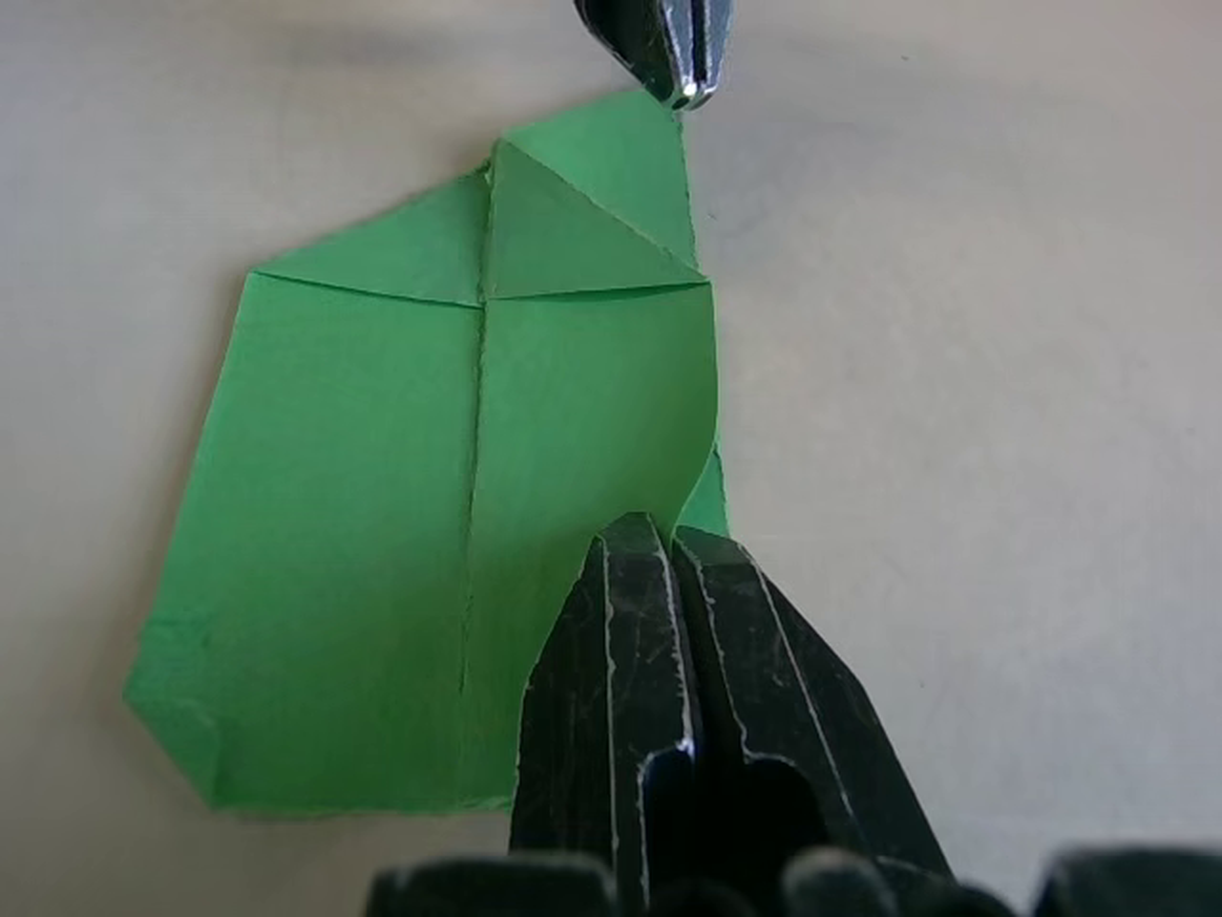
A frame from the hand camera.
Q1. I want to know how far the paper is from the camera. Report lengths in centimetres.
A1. Roughly 12.1 cm

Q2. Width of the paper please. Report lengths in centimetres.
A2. Roughly 7.2 cm

